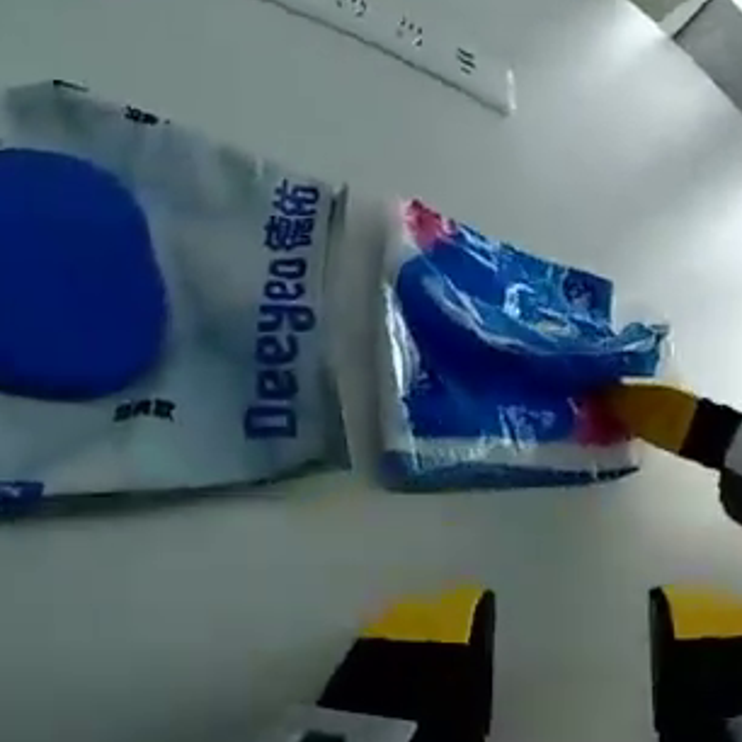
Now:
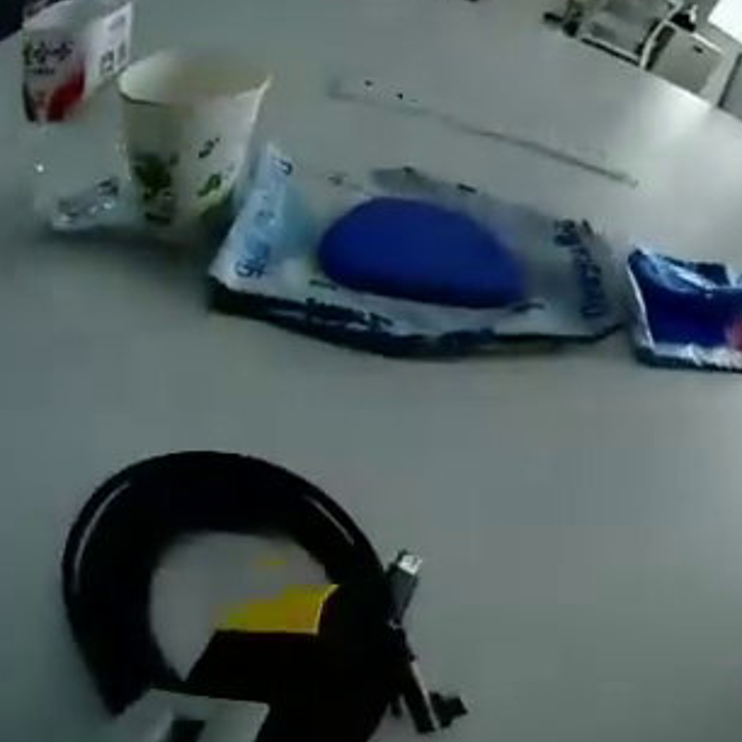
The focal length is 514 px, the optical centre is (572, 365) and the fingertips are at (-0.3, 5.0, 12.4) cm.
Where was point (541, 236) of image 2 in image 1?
[245, 224]
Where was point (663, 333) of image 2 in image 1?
[444, 417]
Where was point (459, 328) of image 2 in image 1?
[10, 468]
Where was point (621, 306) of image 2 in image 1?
[334, 403]
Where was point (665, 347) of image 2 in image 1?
[440, 447]
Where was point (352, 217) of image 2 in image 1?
out of view
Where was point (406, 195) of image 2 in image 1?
[43, 142]
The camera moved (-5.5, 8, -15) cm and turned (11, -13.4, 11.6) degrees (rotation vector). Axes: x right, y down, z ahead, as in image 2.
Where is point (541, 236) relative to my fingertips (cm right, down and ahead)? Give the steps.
In image 1: (245, 224)
Lens distortion: too large to triangulate
Depth ≈ 30.5 cm
Right of the camera ≈ -1.9 cm
Down from the camera ≈ -7.9 cm
Offset = (right, down, depth) − fingertips = (-1.9, -7.9, 30.5) − (-0.3, 5.0, 12.4) = (-1.6, -12.9, 18.1) cm
Between the fingers? no
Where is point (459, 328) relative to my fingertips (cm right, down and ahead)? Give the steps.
In image 1: (10, 468)
Lens distortion: too large to triangulate
Depth ≈ 23.2 cm
Right of the camera = (x − centre x) × depth / focal length = (459 − 572) × 23.2 / 514 = -5.1 cm
Down from the camera = (y − centre y) × depth / focal length = (328 − 365) × 23.2 / 514 = -1.7 cm
Offset = (right, down, depth) − fingertips = (-5.1, -1.7, 23.2) − (-0.3, 5.0, 12.4) = (-4.8, -6.7, 10.8) cm
Between the fingers? no
